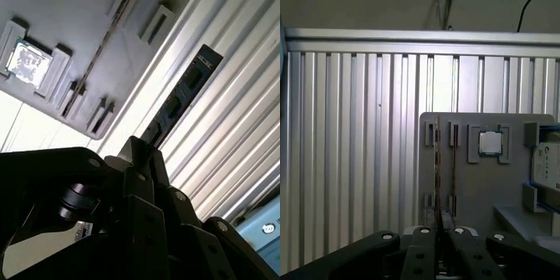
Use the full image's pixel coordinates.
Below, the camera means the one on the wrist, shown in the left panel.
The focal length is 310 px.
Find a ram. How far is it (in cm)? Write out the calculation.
Pixel: (181, 96)
Edges: (150, 143), (213, 51)
Span in pixels = √((213 - 150)² + (143 - 51)²) = 112 px
True span ≈ 5.1 cm
Distance = focal length · true span / span in pixels = 310 · 5.1 / 112 = 14.1 cm
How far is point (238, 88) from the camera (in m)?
0.34
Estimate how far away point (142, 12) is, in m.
0.29
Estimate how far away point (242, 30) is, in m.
0.31
